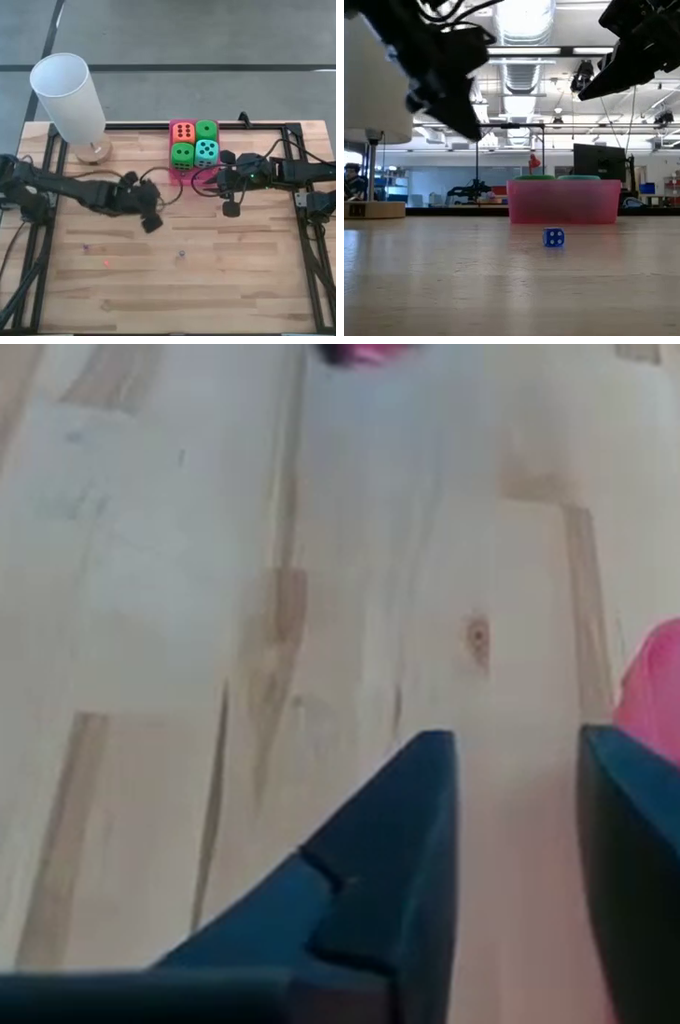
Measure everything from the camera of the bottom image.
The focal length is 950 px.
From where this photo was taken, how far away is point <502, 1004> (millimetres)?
Point <502, 1004> sits about 271mm away.

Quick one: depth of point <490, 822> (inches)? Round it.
12in, roughly.

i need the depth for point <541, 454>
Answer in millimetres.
Point <541, 454> sits about 385mm away.

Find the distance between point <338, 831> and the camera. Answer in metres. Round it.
Roughly 0.08m from the viewpoint.

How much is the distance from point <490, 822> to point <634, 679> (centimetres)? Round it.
Just about 7cm.

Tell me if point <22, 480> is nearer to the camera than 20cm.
no

